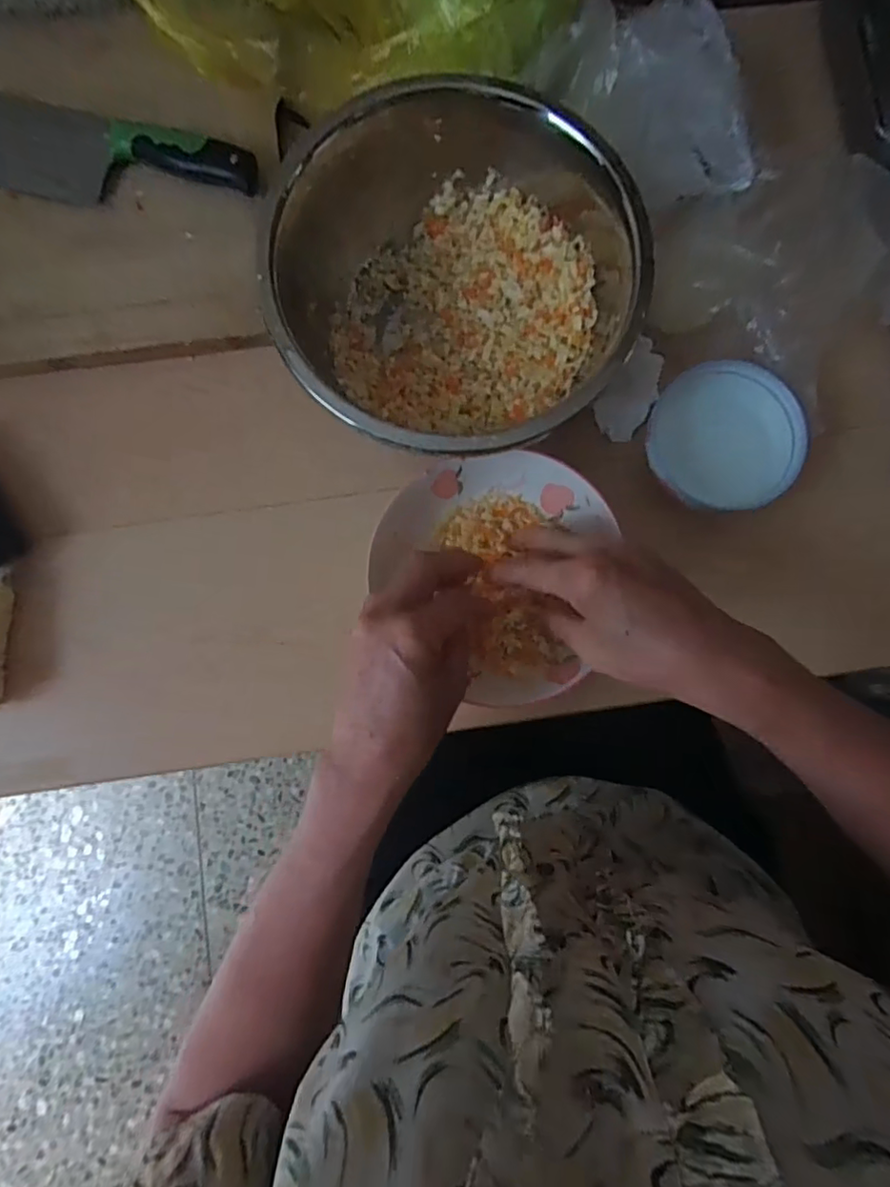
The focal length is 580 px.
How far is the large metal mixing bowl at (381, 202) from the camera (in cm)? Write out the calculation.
Endpoints: (258, 264), (654, 264)
Actual size ~ 29.0 cm
Size in pixels = 654 - 258 = 396 px
Depth = focal length * actual size / size in pixels = 580 * 29.0 / 396 = 42.5 cm
